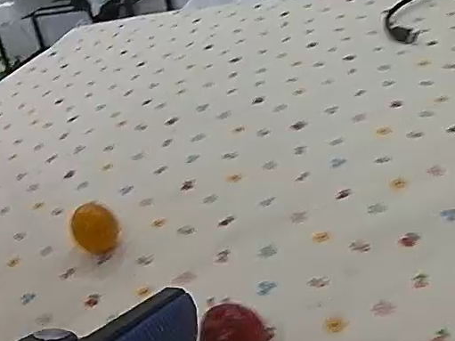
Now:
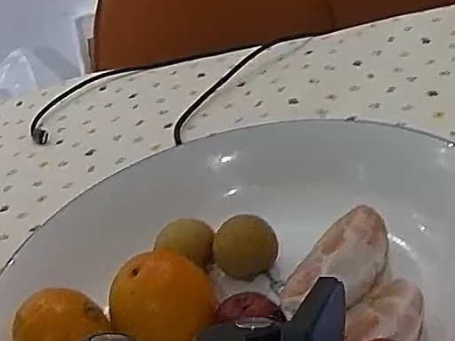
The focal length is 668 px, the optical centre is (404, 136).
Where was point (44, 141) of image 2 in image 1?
[409, 40]
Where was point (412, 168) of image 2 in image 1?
out of view
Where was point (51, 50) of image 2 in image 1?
out of view
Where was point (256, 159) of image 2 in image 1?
out of view
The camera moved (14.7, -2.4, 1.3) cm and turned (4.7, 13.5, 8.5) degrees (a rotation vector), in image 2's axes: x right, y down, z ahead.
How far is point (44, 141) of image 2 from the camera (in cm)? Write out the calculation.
Match in image 1: (409, 40)
Lens distortion: too large to triangulate
Estimated depth: about 42.0 cm
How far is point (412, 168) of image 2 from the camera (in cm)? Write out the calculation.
Match in image 1: out of view, so can't triangulate
Estimated depth: about 27.2 cm
